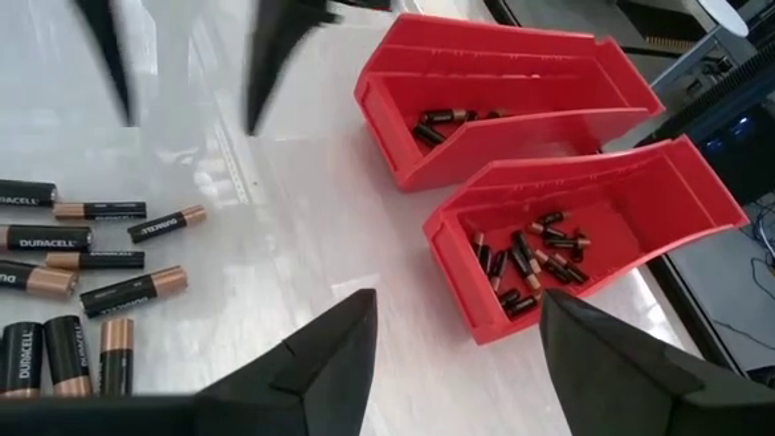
Input: how far the battery at pixel (x=21, y=237) from gripper fingers
Answer in cm.
Output: Distance from the claw tips to the battery at pixel (x=21, y=237) is estimated at 24.1 centimeters.
Input: What is the full left/right, up/down, forward/back move of the jaws toward the red tray at pixel (x=561, y=78) (cm)?
Output: The end effector reaches the red tray at pixel (x=561, y=78) with its fingertips after moving 14.6 centimeters right, 5.1 centimeters up and 41.5 centimeters forward.
